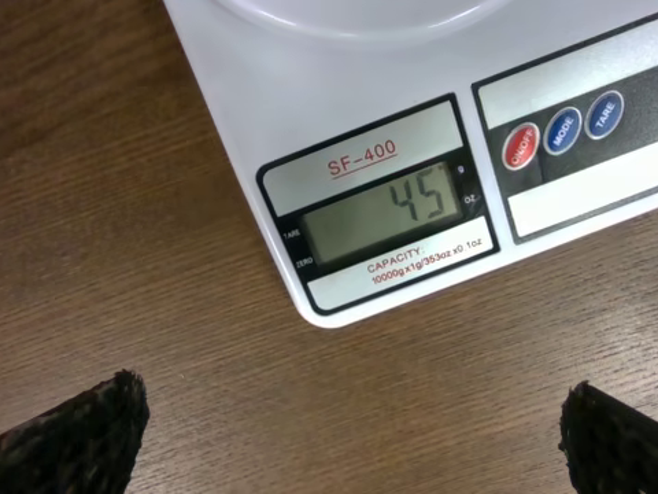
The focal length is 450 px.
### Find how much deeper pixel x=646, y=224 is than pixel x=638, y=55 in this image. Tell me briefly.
2.8 cm.

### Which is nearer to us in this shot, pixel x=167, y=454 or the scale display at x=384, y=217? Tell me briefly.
The nearer one is the scale display at x=384, y=217.

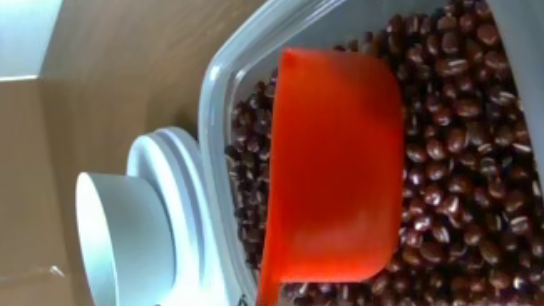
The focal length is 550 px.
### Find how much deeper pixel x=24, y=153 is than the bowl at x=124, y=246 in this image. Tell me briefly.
80.9 cm.

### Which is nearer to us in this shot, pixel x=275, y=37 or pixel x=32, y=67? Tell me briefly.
The nearer one is pixel x=275, y=37.

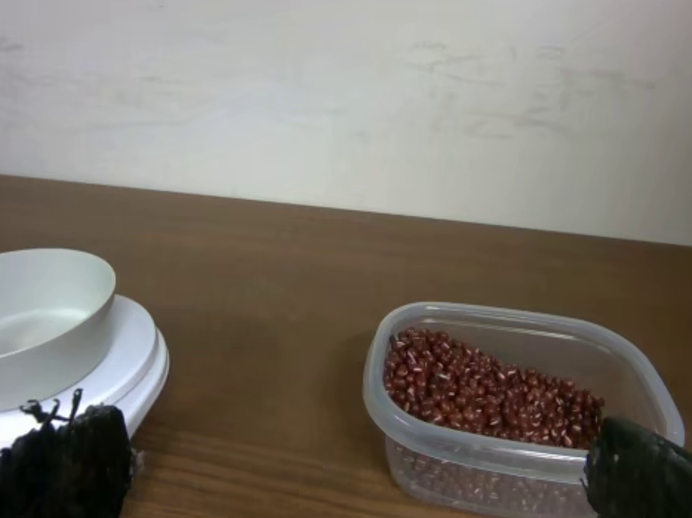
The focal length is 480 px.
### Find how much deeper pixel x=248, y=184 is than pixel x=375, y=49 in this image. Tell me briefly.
10.7 cm.

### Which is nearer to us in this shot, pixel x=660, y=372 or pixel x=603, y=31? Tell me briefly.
The nearer one is pixel x=660, y=372.

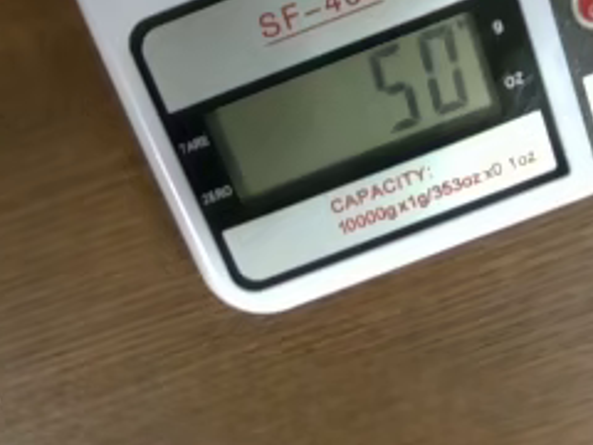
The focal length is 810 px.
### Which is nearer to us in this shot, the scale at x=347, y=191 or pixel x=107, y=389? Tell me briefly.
The nearer one is the scale at x=347, y=191.

